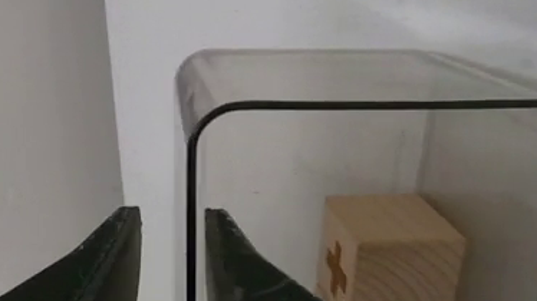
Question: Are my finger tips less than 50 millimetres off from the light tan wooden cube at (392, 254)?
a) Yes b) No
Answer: b) No

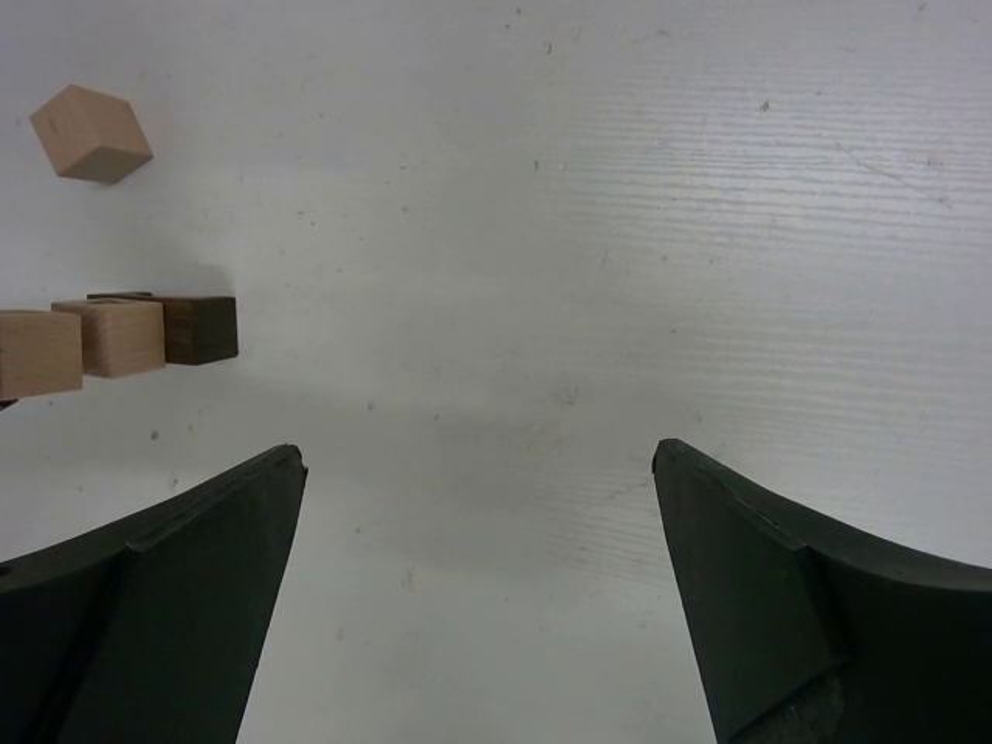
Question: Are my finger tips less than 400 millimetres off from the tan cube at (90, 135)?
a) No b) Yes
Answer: b) Yes

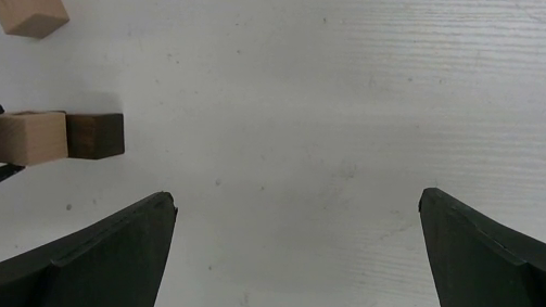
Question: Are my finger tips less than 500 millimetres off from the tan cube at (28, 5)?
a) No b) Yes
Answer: b) Yes

